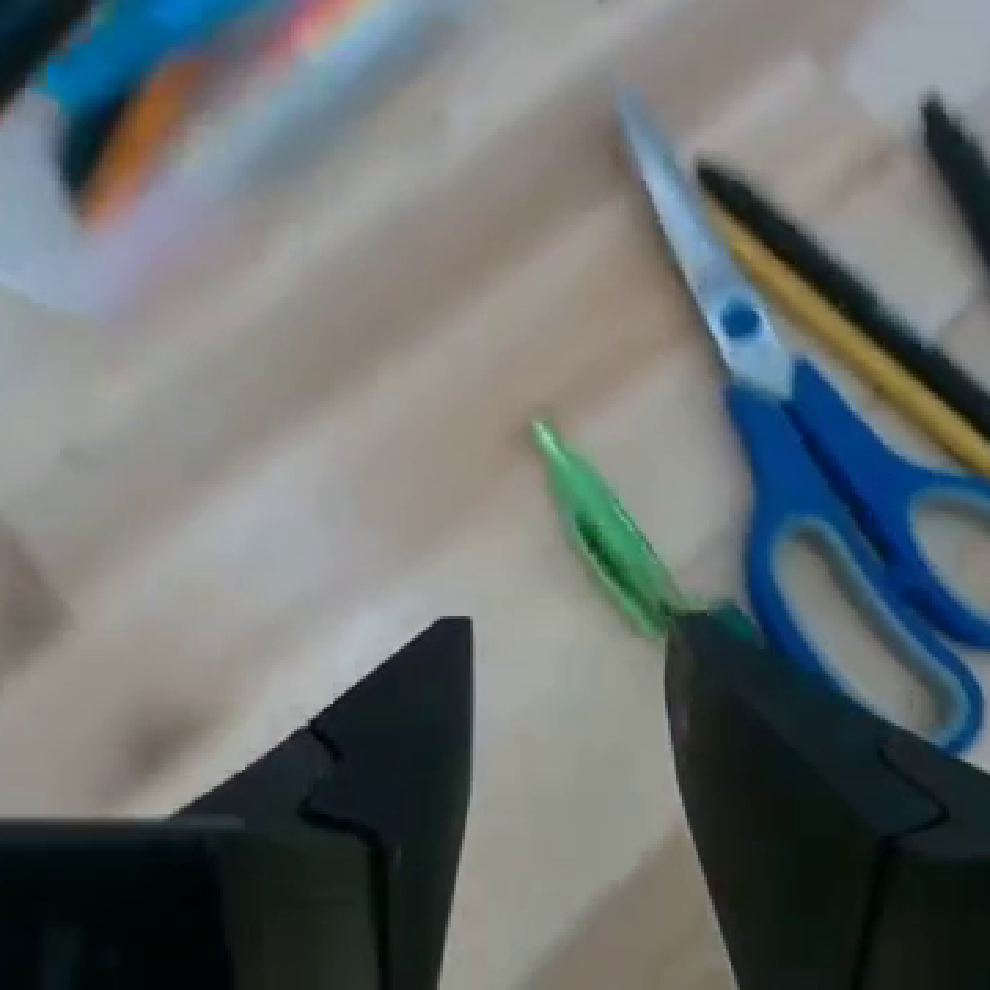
If one sentence says the yellow pencil located at <878, 369> is not left of centre and another says the yellow pencil located at <878, 369> is not right of centre, which sentence is wrong, the second or the first?
The second.
If the green pen located at <603, 529> and the blue-handled scissors located at <834, 482> swapped places, which way would the green pen located at <603, 529> have to move across the image, right or left?
Right.
To slide the green pen located at <603, 529> until it touches the yellow pencil located at <878, 369>, which way, left or right, must the green pen located at <603, 529> be pushed as seen in the image?
Right.
If you index the photo as a matrix with rows counted from the top, does the yellow pencil located at <878, 369> sit in a later row than the green pen located at <603, 529>?
No.
Should an alarm that triggers when the blue-handled scissors located at <834, 482> is left of the gripper in the camera view stay silent?
Yes.
